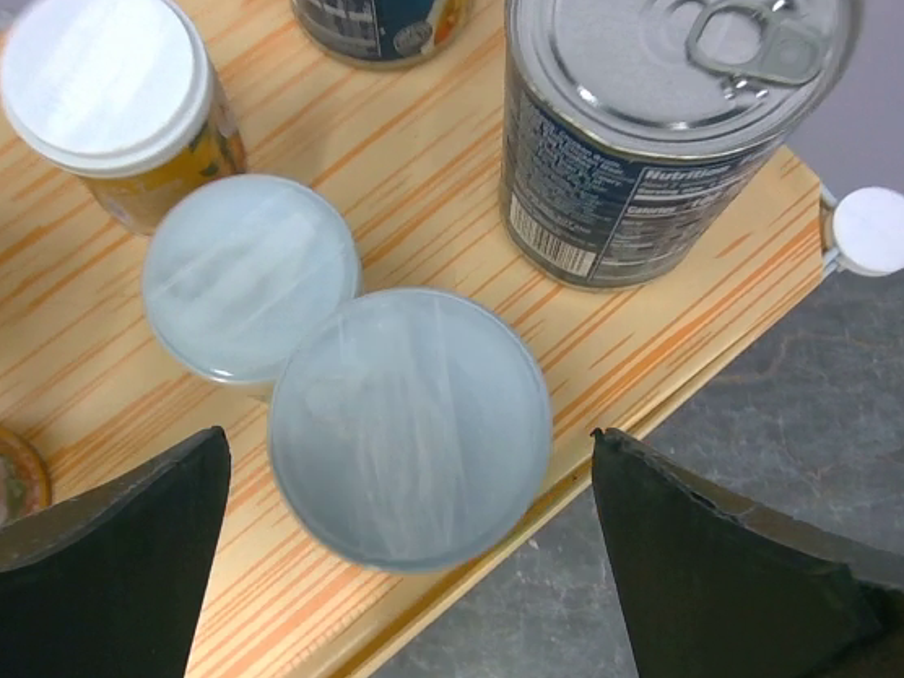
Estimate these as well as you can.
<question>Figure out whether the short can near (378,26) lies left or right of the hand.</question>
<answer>left</answer>
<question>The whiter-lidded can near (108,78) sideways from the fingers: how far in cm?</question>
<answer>9.6 centimeters left</answer>
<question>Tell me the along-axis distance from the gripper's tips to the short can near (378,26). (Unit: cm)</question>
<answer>18.6 centimeters</answer>
